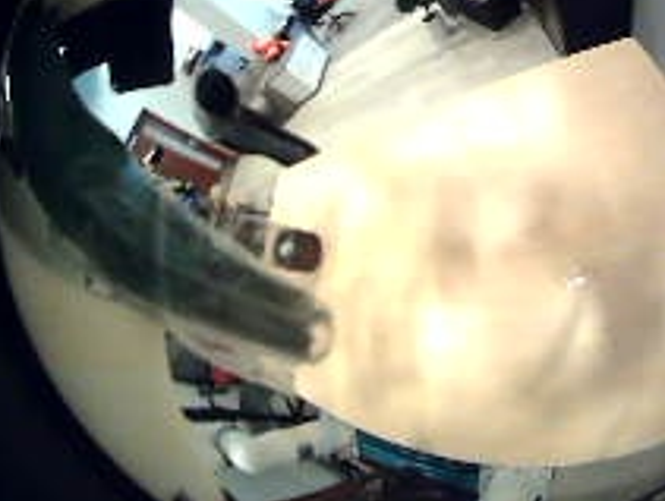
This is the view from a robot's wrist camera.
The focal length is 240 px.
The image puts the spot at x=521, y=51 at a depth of 72.1 centimeters.
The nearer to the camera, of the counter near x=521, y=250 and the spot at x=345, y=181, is the counter near x=521, y=250.
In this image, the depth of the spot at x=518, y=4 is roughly 60.6 centimeters.
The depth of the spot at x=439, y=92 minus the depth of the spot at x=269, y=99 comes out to -144.0 centimeters.
